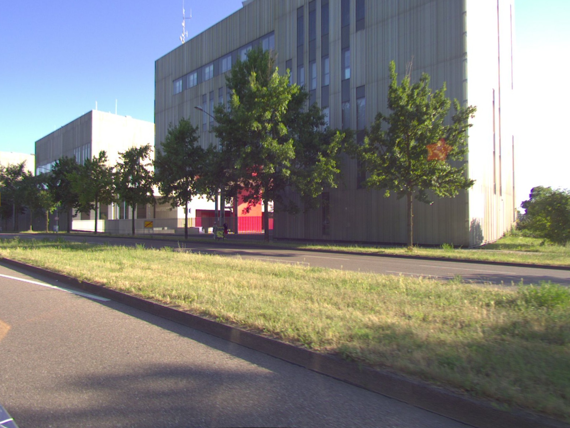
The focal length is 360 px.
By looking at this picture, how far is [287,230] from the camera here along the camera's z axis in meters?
32.5

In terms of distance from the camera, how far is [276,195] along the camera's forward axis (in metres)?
29.3

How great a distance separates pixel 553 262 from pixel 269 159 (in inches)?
655

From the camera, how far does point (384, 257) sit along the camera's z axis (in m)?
17.9

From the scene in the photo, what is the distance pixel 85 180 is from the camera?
140 ft

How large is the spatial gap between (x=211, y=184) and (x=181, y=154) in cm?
353

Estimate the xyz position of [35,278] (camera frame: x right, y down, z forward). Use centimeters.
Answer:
(-639, 161, 868)

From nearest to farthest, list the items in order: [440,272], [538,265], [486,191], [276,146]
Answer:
[440,272], [538,265], [276,146], [486,191]

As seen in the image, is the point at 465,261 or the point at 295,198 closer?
the point at 465,261

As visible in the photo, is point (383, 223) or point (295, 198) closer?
point (383, 223)

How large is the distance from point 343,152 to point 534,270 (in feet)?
42.7

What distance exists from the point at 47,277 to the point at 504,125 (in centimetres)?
3631

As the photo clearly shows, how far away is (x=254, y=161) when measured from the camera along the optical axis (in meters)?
23.1

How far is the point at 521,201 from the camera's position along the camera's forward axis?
4474cm

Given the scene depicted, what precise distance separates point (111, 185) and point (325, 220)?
79.1 feet

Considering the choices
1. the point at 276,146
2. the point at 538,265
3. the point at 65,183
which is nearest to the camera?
the point at 538,265

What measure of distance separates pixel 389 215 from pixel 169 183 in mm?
18537

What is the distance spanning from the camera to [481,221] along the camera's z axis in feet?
83.2

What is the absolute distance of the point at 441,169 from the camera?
16934 mm

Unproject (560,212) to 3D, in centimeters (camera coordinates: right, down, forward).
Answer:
(1744, -11, 2393)

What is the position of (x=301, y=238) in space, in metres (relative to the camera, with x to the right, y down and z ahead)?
(1.41, 2.08, 31.35)

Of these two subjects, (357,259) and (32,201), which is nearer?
(357,259)

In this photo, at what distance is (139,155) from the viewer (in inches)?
1437
